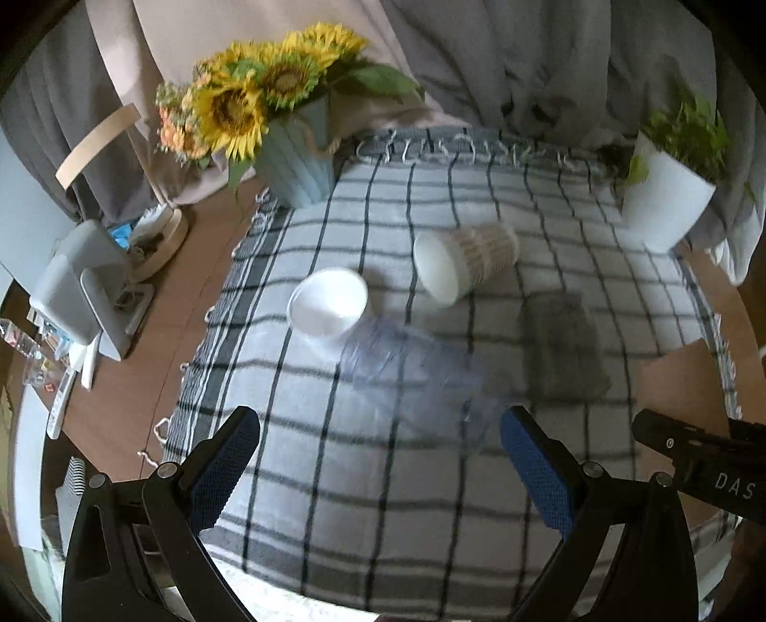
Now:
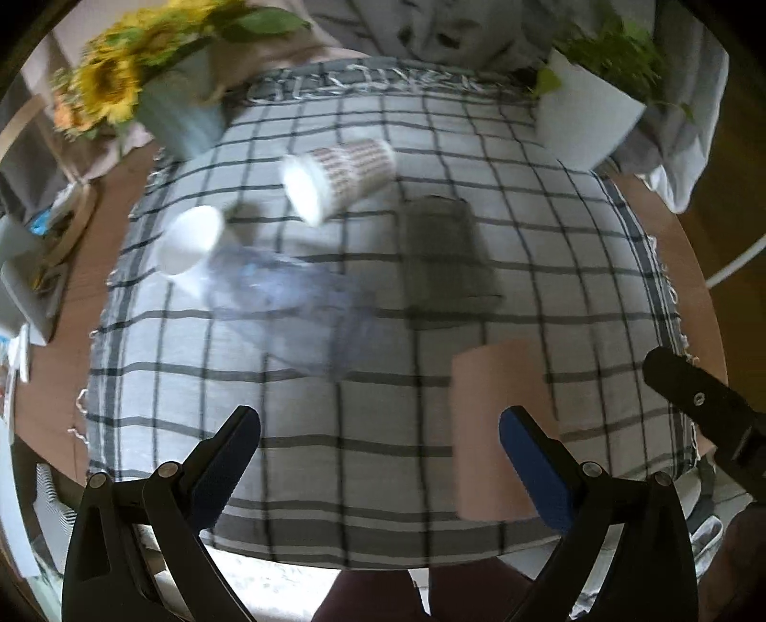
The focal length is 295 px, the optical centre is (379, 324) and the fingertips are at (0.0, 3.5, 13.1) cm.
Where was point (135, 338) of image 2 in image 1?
[241, 383]
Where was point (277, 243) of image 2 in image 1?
[407, 316]
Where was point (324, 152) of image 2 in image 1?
[462, 235]
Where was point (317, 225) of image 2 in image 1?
[452, 304]
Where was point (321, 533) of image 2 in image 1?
[424, 588]
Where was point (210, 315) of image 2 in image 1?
[336, 376]
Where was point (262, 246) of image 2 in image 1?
[394, 317]
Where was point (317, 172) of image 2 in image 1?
[459, 256]
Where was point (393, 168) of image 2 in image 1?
[516, 254]
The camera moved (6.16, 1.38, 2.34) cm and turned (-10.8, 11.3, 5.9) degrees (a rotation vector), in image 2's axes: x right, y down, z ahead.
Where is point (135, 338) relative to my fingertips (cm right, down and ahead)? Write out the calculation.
Same point in image 1: (241, 383)
Lens distortion: too large to triangulate
Depth ≈ 22.6 cm
Right of the camera ≈ -25.1 cm
Down from the camera ≈ 1.3 cm
Offset = (right, down, depth) − fingertips = (-25.1, 1.3, 22.6) − (0.0, 3.5, 13.1) = (-25.1, -2.2, 9.5) cm
Would the fingertips close on that exact spot? no
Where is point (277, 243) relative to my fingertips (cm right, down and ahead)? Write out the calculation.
Same point in image 1: (407, 316)
Lens distortion: too large to triangulate
Depth ≈ 25.5 cm
Right of the camera ≈ -9.5 cm
Down from the camera ≈ -7.6 cm
Offset = (right, down, depth) − fingertips = (-9.5, -7.6, 25.5) − (0.0, 3.5, 13.1) = (-9.5, -11.1, 12.4) cm
Would the fingertips close on that exact spot? no
